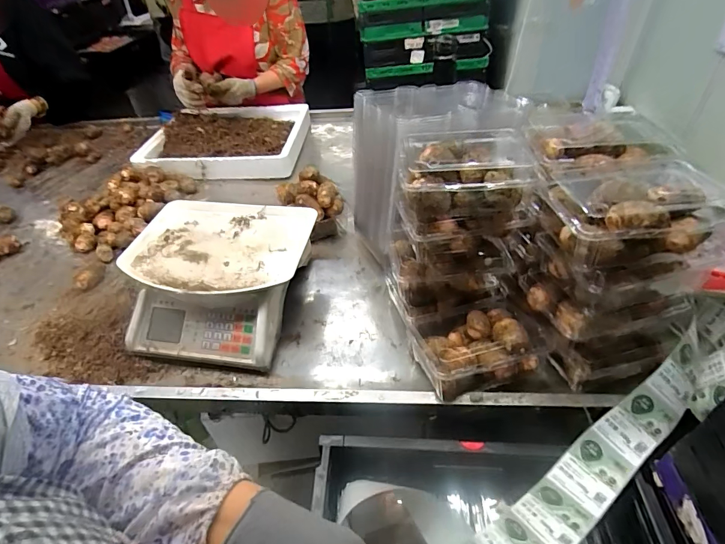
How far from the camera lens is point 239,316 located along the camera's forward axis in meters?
0.637

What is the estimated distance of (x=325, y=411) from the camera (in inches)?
23.28

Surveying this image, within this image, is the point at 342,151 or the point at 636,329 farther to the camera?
the point at 342,151

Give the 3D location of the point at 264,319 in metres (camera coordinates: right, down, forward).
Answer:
(-0.153, 0.073, 0.628)

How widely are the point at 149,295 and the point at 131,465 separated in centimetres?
42.1

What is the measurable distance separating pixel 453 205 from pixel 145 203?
2.686 ft

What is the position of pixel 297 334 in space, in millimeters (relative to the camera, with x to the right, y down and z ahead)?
(-112, 107, 698)

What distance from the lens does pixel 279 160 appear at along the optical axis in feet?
3.728

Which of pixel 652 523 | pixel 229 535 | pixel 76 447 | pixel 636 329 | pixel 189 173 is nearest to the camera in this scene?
pixel 229 535

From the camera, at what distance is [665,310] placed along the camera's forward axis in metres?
0.527

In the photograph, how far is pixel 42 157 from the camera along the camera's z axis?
1.337 m

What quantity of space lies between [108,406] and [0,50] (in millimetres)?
1877

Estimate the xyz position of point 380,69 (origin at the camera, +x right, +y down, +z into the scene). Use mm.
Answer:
(63, -732, 1480)

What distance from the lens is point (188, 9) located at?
56.34 inches

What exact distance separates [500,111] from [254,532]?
0.692 m

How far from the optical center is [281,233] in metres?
0.710

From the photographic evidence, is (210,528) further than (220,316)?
No

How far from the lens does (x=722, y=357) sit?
532 mm

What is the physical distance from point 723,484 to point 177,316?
2.332 ft

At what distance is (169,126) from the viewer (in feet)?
4.430

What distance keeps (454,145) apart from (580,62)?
1105mm

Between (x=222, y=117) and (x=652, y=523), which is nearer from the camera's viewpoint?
(x=652, y=523)

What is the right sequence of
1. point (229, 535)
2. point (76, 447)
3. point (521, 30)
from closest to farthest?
point (229, 535) → point (76, 447) → point (521, 30)
